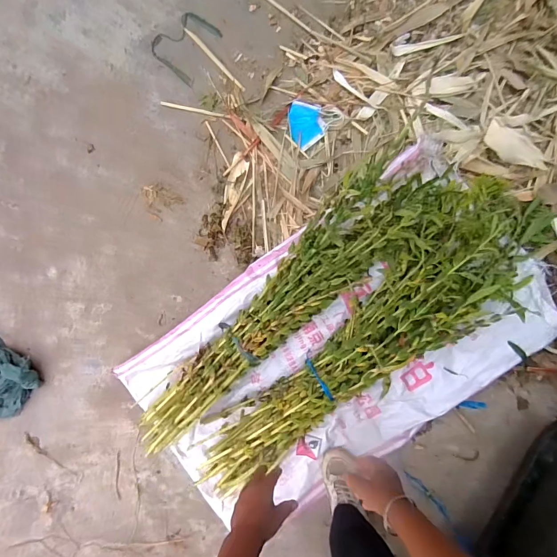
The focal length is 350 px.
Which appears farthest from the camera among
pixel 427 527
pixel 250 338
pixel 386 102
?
pixel 386 102

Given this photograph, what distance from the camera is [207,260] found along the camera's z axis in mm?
1020

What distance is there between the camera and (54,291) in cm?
105.6

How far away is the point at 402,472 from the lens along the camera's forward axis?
92.6 centimetres

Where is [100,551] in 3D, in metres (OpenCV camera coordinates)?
(-0.505, 0.777, 1.008)

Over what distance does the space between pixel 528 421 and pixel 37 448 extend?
4.487ft

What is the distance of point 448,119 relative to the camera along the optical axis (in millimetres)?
939

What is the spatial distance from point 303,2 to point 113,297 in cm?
103.9

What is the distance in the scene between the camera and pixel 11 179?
109.3 cm

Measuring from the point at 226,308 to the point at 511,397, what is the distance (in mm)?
777

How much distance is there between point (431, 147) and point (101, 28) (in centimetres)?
105.7

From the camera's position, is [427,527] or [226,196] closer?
[427,527]

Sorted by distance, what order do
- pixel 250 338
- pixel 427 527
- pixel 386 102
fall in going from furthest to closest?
1. pixel 386 102
2. pixel 250 338
3. pixel 427 527

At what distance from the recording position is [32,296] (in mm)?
1070

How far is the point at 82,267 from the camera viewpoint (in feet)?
3.48

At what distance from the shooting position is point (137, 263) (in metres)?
1.05

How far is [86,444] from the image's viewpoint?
1038 millimetres

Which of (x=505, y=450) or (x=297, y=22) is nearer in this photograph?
(x=505, y=450)

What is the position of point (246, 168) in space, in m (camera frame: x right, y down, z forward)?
(-0.091, -0.312, 1.010)

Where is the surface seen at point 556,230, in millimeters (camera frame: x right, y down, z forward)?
(710, -123, 906)

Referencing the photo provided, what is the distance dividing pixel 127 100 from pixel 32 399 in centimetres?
94.0

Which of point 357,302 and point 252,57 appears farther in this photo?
point 252,57

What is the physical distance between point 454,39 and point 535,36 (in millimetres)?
212
